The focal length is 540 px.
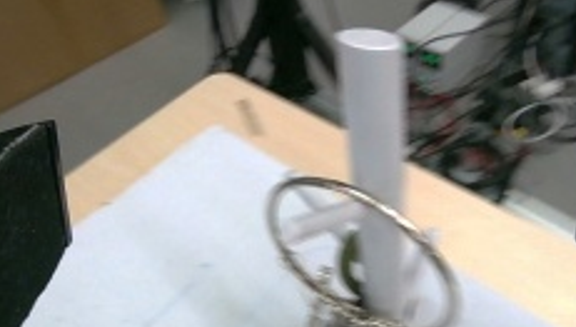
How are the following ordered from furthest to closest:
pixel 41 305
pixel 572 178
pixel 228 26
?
1. pixel 228 26
2. pixel 572 178
3. pixel 41 305

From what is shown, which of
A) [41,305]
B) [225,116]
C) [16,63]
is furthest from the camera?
[16,63]

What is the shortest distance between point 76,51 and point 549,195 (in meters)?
1.50

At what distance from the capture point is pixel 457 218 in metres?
0.45

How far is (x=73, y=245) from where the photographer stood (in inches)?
18.26

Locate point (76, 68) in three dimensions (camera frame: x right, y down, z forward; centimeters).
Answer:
(-74.2, -33.1, 184.1)

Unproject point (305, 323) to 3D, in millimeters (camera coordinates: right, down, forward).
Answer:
(11, 110, 387)

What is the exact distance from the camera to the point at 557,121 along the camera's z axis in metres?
1.36

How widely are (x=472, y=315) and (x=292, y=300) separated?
12.2 centimetres

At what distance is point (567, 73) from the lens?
4.861 ft

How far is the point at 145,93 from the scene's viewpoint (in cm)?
173.2

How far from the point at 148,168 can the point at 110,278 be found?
139mm

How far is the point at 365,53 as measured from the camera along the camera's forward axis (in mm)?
162

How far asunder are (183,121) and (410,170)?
24.9 cm

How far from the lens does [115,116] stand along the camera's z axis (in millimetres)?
1669

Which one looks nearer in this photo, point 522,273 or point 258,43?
point 522,273

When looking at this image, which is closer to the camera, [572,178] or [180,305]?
[180,305]

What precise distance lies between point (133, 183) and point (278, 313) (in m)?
0.20

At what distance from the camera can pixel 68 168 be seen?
1.52 meters

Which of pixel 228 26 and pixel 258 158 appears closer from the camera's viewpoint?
pixel 258 158

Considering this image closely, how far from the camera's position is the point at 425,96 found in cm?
149.1

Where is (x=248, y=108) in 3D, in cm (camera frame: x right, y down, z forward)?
(-4.4, -6.0, 58.2)
